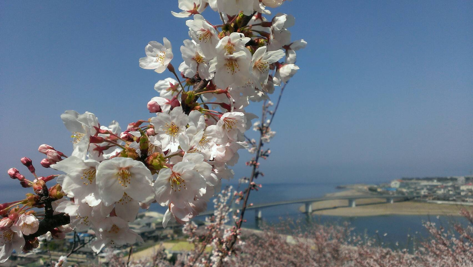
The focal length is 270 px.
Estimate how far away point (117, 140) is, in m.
0.163
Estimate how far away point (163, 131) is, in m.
0.164
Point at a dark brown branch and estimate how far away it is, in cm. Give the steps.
Position in the image: (49, 225)
Opposite edges: (24, 238), (68, 215)
Size in the image = √((68 - 24)² + (238 - 215)²) = 50 px
Physical size ≈ 3.0 cm
Depth = focal length × physical size / size in the image = 270 × 3.0 / 50 = 16.2 cm
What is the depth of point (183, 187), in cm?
15.9
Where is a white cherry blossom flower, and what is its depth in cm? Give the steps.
Position in the image: (123, 180)
Opposite edges: (95, 176), (150, 183)
Size in the image = √((150 - 95)² + (183 - 176)²) = 55 px
Physical size ≈ 3.1 cm
Depth = focal length × physical size / size in the image = 270 × 3.1 / 55 = 15.2 cm
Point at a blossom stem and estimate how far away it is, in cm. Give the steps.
Position in the image: (177, 77)
Opposite edges: (169, 63), (182, 91)
Size in the image = √((182 - 169)² + (91 - 63)²) = 31 px
Physical size ≈ 2.0 cm
Depth = focal length × physical size / size in the image = 270 × 2.0 / 31 = 17.4 cm
